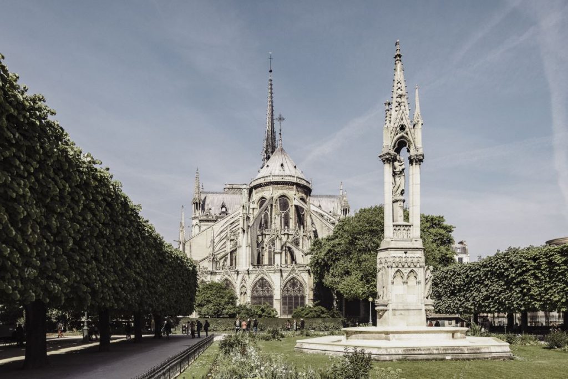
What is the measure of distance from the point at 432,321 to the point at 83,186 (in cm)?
2883

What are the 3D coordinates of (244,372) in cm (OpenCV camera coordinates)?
(-81, 373, 1137)

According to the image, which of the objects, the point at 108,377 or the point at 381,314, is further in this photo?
the point at 381,314

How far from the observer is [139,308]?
31.1 metres

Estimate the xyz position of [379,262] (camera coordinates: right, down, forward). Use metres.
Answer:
(3.73, 2.85, 21.72)

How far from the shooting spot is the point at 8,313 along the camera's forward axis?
167ft

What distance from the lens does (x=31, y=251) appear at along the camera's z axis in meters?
17.0

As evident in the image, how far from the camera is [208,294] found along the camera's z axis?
70.9m

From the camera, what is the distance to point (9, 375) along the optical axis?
1920 cm

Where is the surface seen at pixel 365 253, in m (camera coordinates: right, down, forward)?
(8.35, 6.51, 56.94)

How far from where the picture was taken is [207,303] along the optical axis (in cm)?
7062

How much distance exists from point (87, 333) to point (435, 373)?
34649 mm

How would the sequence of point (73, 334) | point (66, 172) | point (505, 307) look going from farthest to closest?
point (73, 334) > point (505, 307) > point (66, 172)

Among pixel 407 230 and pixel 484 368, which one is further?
pixel 407 230

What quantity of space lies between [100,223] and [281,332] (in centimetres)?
2083

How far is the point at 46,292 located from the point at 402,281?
41.5 feet

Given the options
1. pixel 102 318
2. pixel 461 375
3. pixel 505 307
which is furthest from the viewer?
pixel 505 307

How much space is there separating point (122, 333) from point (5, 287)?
157 ft

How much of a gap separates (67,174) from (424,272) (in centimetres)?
1364

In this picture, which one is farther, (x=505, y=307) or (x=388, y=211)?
(x=505, y=307)

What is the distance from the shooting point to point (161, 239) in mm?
37250

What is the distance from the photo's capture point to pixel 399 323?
820 inches

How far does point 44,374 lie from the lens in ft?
63.3
